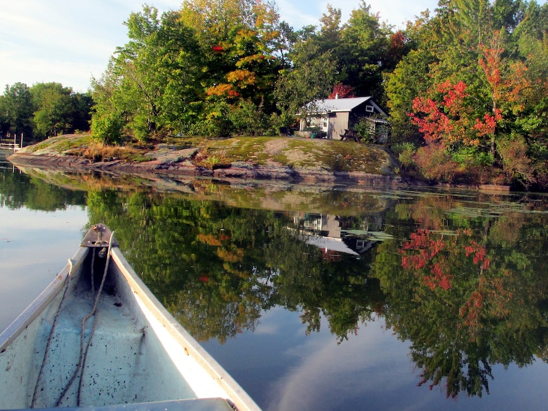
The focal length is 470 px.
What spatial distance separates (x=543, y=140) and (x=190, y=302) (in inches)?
1135

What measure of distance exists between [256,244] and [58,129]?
5835 centimetres

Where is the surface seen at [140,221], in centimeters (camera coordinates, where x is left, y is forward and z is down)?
(277, 996, 32)

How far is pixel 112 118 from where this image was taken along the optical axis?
1206 inches

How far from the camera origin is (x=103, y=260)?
198 inches

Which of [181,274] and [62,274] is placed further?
[181,274]

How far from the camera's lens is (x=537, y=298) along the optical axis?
613 cm

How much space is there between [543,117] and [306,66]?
1577cm

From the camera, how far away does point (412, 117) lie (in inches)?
1245

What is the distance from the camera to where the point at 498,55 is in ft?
90.2

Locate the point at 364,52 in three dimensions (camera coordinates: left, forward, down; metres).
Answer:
(-8.64, 44.39, -14.64)

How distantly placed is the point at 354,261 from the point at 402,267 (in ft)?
2.52

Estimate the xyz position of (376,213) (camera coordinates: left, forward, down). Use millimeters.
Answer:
(-2969, 13596, 241)

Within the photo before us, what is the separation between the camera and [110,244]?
5.10 metres

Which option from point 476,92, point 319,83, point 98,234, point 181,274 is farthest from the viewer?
point 319,83

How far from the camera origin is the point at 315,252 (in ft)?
26.4

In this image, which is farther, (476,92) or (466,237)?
(476,92)

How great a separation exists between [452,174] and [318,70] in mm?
11981

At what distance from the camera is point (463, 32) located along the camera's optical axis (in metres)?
32.1

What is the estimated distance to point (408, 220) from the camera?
1245 centimetres

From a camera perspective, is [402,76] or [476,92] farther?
[402,76]

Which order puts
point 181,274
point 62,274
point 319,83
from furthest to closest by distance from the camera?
point 319,83 → point 181,274 → point 62,274

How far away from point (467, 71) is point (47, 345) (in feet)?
102
